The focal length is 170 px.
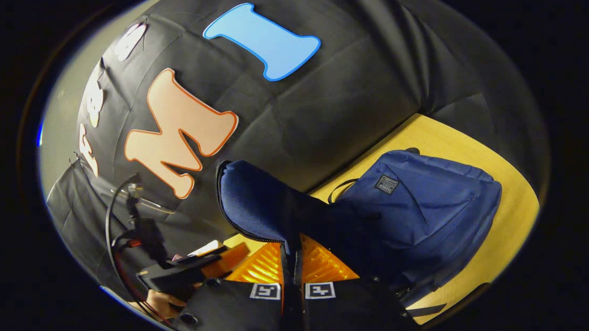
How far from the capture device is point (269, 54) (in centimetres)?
27.4

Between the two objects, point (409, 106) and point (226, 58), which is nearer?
point (226, 58)

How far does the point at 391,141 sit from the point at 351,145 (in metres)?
0.117

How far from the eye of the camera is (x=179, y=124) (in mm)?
331

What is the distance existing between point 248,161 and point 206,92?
217 millimetres

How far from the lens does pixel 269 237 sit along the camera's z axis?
11.6 centimetres

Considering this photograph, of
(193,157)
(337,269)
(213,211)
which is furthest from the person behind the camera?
(213,211)

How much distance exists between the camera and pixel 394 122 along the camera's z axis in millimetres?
395

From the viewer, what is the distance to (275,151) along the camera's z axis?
0.405 m

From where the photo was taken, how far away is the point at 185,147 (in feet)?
1.195

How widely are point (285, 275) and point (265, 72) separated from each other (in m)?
0.366

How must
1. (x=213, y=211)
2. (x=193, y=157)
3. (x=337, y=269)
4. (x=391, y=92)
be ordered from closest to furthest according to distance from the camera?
1. (x=337, y=269)
2. (x=391, y=92)
3. (x=193, y=157)
4. (x=213, y=211)

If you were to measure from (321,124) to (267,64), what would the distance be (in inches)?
7.67

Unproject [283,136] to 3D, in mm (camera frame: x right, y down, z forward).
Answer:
(-25, -77, 384)

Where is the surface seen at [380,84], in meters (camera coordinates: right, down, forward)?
(0.200, -0.215, 0.317)

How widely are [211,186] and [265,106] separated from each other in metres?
0.299

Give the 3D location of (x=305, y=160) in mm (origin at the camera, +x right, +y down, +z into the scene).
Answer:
(29, -15, 435)

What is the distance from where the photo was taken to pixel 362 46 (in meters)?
0.260

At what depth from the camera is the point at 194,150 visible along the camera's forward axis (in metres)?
0.373

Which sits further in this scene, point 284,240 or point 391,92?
point 391,92

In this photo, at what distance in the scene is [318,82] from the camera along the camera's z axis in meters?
0.314

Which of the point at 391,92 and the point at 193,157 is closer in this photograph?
the point at 391,92

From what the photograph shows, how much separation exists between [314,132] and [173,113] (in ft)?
1.151
